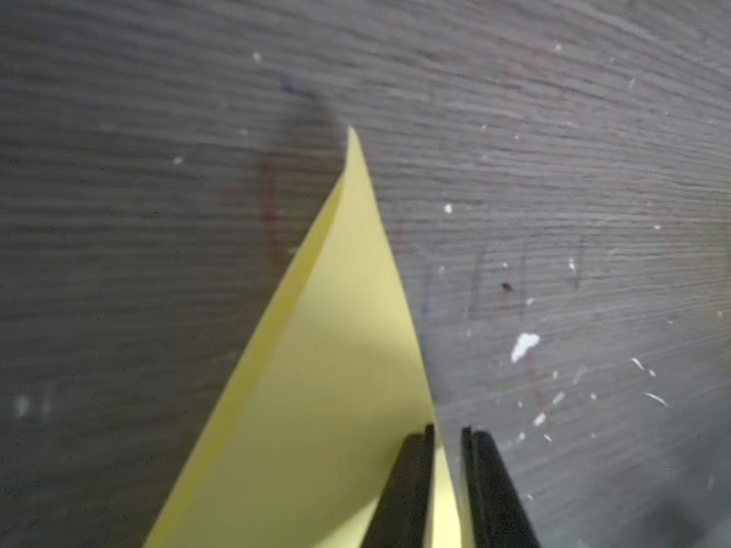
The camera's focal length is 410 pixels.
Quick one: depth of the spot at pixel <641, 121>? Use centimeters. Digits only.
10.8

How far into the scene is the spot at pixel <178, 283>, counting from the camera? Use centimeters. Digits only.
7.6

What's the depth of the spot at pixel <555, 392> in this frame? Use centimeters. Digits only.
12.5

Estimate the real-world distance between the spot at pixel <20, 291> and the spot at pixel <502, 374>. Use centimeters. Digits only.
10.1

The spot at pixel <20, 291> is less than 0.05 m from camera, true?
No

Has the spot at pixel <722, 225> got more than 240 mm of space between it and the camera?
No

